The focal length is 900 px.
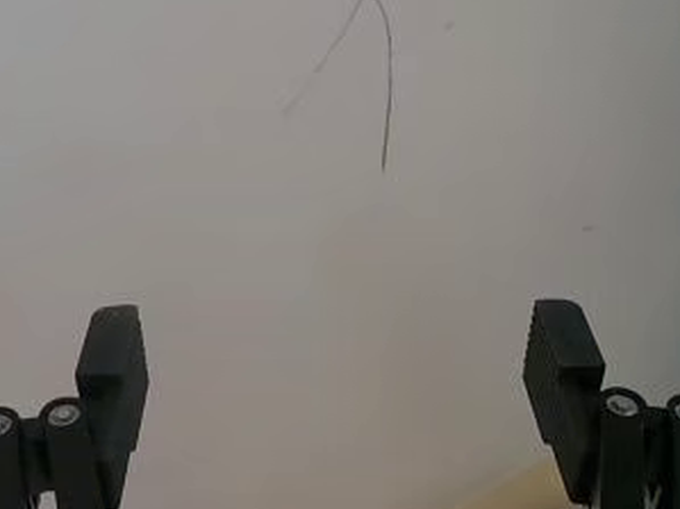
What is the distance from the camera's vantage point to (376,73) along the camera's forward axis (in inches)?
21.24

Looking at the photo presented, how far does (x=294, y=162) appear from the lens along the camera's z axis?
513 mm

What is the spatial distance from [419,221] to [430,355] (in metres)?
0.10

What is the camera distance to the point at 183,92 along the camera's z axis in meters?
0.46

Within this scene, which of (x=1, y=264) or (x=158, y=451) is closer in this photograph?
(x=1, y=264)

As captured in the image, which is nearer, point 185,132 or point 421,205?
point 185,132

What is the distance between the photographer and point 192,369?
0.50 meters

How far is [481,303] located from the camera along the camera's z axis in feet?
2.13

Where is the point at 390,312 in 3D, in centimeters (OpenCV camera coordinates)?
(3.3, 3.9, 59.8)

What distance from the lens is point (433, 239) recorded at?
603 millimetres

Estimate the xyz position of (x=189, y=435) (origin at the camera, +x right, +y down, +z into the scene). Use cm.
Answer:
(-8.6, 10.3, 51.0)

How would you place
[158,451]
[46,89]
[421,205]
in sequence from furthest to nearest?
1. [421,205]
2. [158,451]
3. [46,89]

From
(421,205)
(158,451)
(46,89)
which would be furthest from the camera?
(421,205)

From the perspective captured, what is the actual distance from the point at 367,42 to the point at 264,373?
207 millimetres

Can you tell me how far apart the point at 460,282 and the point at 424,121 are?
0.12 metres

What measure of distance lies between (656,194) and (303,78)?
383 millimetres

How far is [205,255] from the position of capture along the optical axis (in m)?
0.49

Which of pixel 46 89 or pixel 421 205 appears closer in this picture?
pixel 46 89

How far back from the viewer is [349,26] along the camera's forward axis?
51.8 centimetres

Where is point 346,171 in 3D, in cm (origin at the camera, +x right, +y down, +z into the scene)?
(0.4, -5.0, 54.2)

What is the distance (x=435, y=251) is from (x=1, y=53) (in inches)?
12.43

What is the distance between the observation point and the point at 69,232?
0.43 meters

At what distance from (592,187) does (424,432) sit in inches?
9.16
